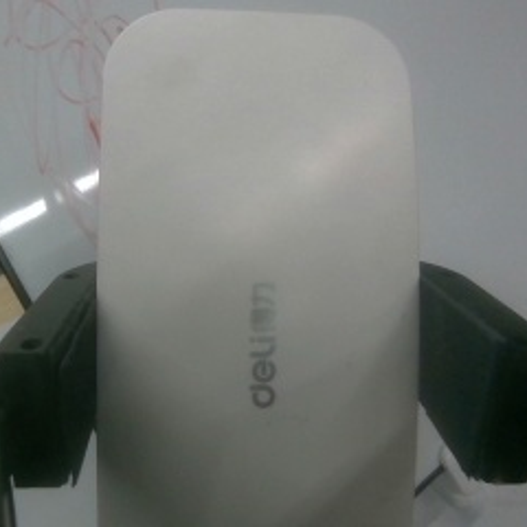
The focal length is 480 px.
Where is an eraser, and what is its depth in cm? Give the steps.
Position in the image: (260, 273)
Opposite edges: (99, 267), (418, 267)
Span in the image = 418 - 99 = 319 px
Physical span ~ 6.1 cm
Distance from the camera = focal length * physical span / span in the image = 480 * 6.1 / 319 = 9.2 cm
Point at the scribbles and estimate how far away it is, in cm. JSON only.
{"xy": [55, 91], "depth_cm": 17.5}
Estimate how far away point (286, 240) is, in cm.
9.0
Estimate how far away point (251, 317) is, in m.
0.09
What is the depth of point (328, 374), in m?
0.09
